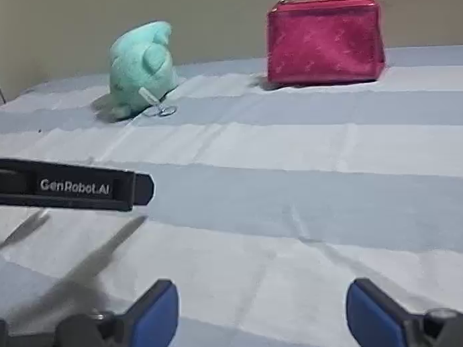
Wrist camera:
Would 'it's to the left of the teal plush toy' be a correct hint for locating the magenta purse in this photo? no
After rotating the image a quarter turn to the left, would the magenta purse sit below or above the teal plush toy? above
